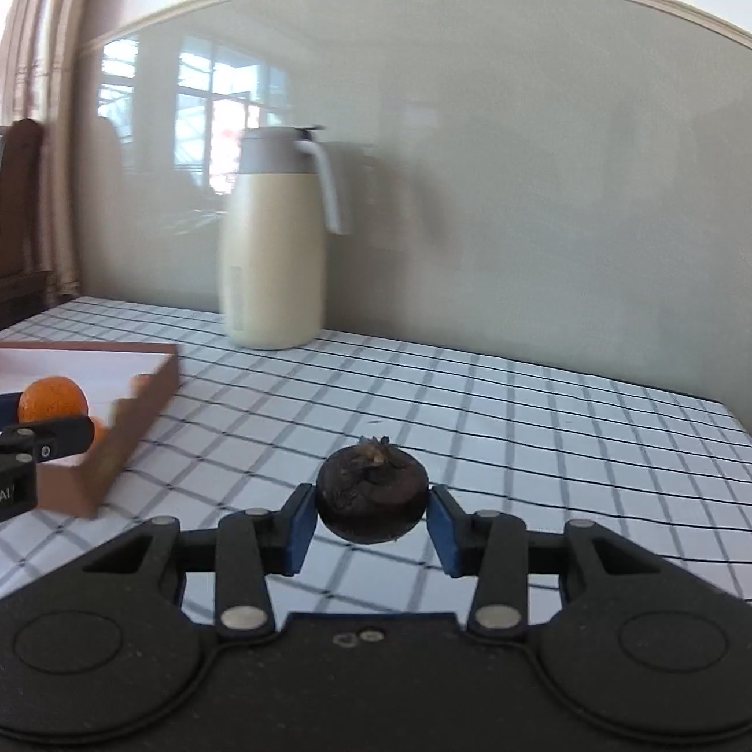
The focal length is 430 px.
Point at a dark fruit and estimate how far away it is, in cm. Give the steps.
Pixel: (372, 496)
Edge pixels: (370, 438), (375, 543)
Apparent size = sqrt((375 - 370)**2 + (543 - 438)**2) = 105 px
Physical size ~ 3.5 cm
Distance from the camera = focal length * physical size / apparent size = 430 * 3.5 / 105 = 14.3 cm
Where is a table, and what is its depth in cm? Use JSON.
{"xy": [586, 440], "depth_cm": 37.9}
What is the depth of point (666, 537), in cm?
25.9
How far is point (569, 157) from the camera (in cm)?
44.4
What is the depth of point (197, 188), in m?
0.607
